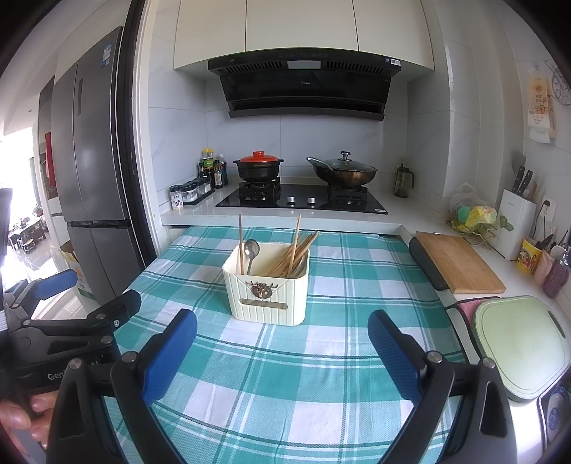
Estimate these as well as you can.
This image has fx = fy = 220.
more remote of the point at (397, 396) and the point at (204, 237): the point at (204, 237)
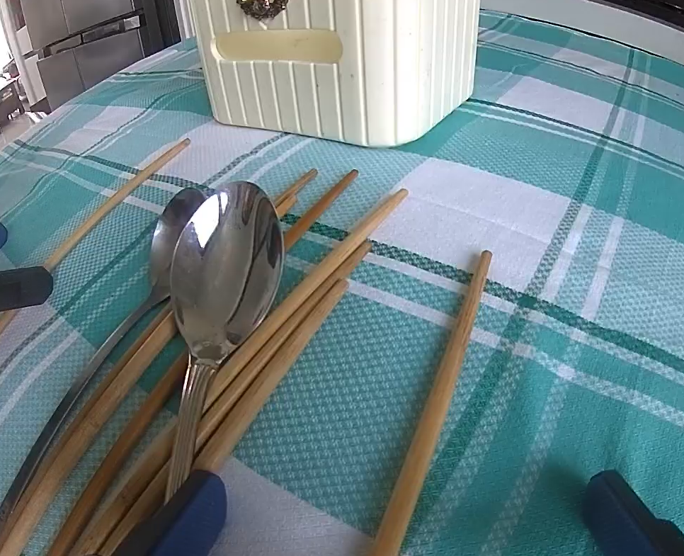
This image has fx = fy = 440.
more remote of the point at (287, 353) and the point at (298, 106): the point at (298, 106)
